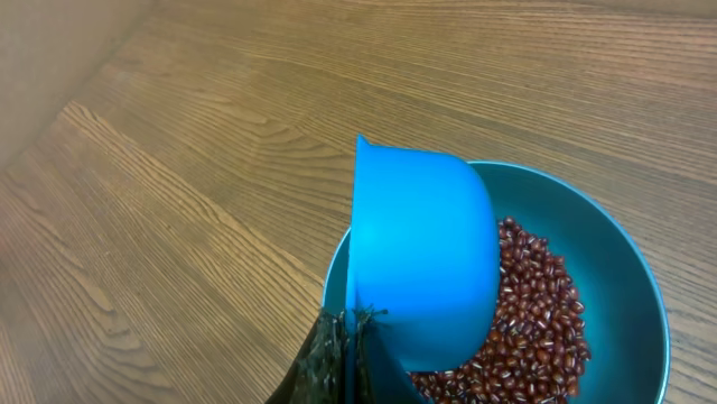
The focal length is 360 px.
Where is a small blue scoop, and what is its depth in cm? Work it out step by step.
Location: (424, 275)
Opposite edges: (350, 251), (497, 262)
Apparent span = sqrt((497 - 350)**2 + (262 - 251)**2) = 147 px
True span ~ 4.2 cm
Depth = focal length * true span / apparent span = 360 * 4.2 / 147 = 10.3 cm
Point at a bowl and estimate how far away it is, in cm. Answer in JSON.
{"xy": [558, 213], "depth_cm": 21.1}
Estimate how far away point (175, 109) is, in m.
0.54
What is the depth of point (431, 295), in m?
0.10
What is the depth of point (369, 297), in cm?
9.6
